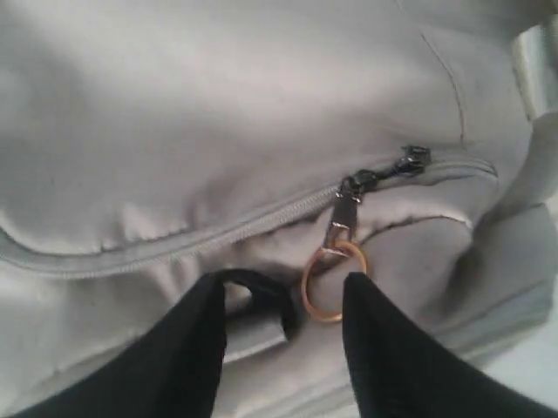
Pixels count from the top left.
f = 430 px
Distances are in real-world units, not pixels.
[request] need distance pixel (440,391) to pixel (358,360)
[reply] Approx. 0.04 metres.
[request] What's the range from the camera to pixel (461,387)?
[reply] Approx. 0.07 metres.
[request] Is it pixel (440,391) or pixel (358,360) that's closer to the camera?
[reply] Pixel (440,391).
